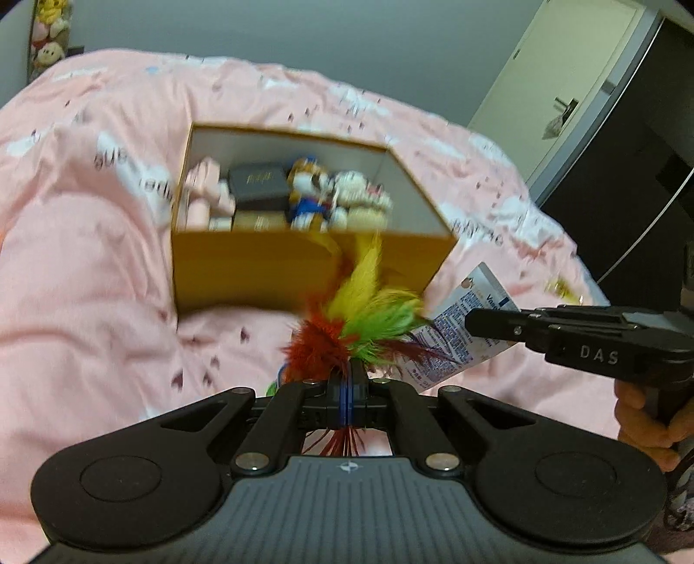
Question: hey which is further back, the spot at pixel <283, 171> or the spot at pixel <535, 76>
Answer: The spot at pixel <535, 76>, I'd say.

Question: Tell me the distance between the camera and the spot at pixel <242, 96>. A rough figure will do.
Answer: Close to 467 mm.

Question: What's the camera's distance to the spot at pixel <271, 352>? A rough figure will do.
Answer: The spot at pixel <271, 352> sits about 291 mm away.

